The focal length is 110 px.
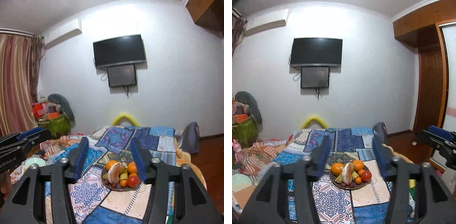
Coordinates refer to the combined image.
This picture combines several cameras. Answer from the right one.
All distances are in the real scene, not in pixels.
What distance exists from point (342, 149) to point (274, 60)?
1510 mm

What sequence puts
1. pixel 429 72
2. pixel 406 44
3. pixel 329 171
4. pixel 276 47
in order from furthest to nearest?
pixel 406 44 → pixel 429 72 → pixel 276 47 → pixel 329 171

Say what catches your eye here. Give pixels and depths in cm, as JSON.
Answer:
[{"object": "wall TV", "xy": [316, 51], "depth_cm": 124.8}, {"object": "dark round plate", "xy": [361, 186], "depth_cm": 36.4}, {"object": "patchwork bedspread", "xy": [334, 199], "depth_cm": 30.3}, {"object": "peeled pomelo wedge", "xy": [348, 174], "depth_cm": 38.5}, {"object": "red tomato", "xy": [366, 175], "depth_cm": 38.9}]

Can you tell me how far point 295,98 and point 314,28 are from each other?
1.119 m

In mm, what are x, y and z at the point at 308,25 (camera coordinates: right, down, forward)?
(-573, -1316, 1158)

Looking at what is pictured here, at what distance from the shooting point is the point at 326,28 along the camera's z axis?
124.3cm

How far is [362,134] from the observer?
832mm

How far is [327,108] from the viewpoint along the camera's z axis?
155.1cm

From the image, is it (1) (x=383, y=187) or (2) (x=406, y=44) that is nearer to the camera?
(1) (x=383, y=187)

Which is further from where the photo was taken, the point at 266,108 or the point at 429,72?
the point at 429,72

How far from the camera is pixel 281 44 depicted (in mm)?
1140

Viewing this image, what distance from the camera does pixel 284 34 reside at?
1095 mm

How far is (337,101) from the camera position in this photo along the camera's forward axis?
156.6 cm

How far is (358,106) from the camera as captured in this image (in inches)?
65.72

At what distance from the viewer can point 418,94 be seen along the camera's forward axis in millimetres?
1868

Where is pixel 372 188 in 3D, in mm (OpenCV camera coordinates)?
(117, 334, 364)

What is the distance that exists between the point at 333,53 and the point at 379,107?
1.163 m

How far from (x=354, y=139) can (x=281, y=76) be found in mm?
1303
